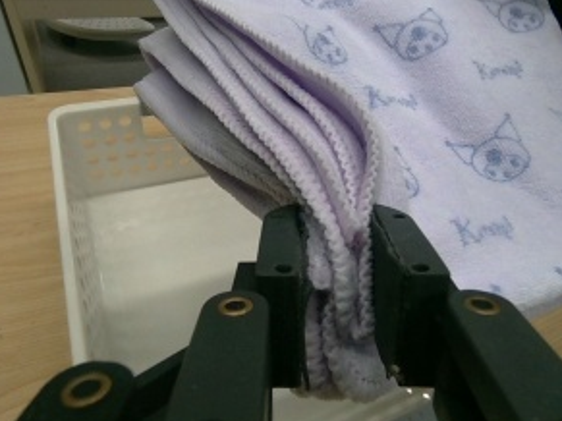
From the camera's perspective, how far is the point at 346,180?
100mm

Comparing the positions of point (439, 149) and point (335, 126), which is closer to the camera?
point (335, 126)

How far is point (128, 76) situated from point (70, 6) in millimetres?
415

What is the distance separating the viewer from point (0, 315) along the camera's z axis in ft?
0.927

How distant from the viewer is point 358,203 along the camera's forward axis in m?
0.099

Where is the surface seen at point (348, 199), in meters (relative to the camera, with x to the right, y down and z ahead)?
(0.016, -0.002, 0.098)

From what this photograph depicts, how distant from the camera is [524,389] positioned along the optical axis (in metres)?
0.051

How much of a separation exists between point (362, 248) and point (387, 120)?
68 millimetres

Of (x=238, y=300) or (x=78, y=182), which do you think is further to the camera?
(x=78, y=182)

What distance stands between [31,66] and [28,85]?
65 mm

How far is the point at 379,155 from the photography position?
0.107 metres

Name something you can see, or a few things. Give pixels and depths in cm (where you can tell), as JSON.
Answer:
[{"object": "layered hem", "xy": [342, 304], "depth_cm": 9.1}, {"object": "basket", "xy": [89, 217]}, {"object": "towel", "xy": [479, 130], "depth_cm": 16.0}]

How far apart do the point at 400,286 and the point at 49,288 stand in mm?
297

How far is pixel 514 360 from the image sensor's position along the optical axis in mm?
56

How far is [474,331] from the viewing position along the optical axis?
62 mm

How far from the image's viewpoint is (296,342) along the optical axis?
0.251 ft

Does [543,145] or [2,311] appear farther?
[2,311]

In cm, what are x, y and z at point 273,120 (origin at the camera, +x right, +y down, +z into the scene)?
(-0.2, -2.2, 10.4)
